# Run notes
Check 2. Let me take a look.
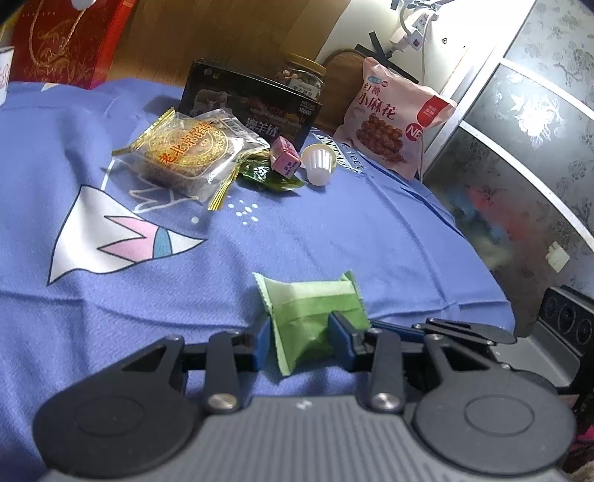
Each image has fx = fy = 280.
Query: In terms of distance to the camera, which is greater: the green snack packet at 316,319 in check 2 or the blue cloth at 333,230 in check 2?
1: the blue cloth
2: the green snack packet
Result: 1
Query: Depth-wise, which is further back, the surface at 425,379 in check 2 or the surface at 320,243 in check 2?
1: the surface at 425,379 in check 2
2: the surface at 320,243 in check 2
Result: 2
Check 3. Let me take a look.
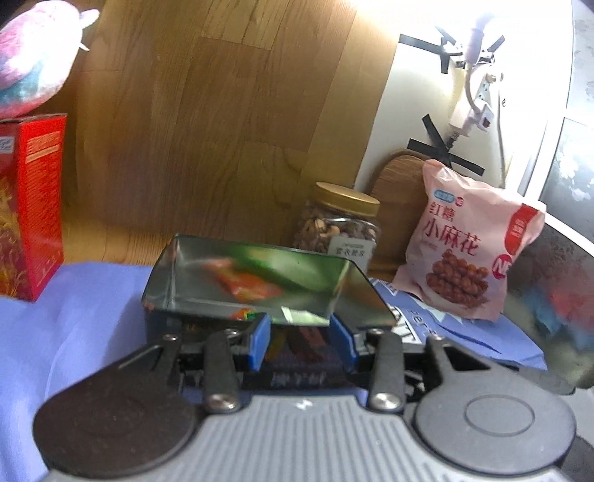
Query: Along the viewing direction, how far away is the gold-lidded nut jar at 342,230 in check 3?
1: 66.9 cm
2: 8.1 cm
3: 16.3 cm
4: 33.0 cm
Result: 4
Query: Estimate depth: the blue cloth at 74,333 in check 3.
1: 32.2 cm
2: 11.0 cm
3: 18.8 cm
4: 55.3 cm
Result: 3
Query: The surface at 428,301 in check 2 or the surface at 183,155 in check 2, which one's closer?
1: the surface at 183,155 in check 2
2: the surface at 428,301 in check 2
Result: 1
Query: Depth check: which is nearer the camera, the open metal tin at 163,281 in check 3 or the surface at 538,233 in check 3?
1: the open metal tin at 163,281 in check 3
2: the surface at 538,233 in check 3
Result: 1
